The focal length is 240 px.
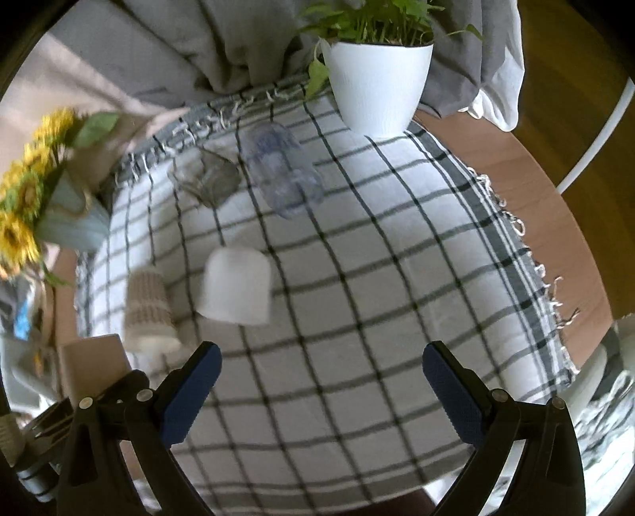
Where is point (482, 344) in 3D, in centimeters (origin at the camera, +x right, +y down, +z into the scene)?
(17.1, 7.6, 21.0)

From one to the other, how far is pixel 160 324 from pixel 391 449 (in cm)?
26.8

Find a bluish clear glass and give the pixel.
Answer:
(281, 170)

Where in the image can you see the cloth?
(377,317)

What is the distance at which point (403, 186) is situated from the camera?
28.1cm

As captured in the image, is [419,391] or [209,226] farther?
[209,226]

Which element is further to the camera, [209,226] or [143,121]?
[143,121]

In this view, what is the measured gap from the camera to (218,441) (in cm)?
21.0

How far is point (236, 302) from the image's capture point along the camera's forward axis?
0.638ft

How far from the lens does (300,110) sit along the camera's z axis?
35.5 centimetres

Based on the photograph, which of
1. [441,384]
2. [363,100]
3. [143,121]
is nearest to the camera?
[441,384]

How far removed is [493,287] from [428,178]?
160 millimetres

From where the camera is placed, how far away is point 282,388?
0.225 m

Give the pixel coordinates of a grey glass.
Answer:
[206, 178]

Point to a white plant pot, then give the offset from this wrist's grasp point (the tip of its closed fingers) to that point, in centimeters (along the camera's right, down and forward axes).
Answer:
(377, 83), offset (6.5, -25.7, 8.7)

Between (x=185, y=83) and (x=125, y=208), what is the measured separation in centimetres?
25.7

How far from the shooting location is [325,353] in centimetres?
23.2

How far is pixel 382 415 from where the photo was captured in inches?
8.02

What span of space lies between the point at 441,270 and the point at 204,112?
462mm

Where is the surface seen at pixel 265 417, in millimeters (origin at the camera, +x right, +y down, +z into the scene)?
(-57, 149, 217)

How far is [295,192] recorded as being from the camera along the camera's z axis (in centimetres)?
24.9
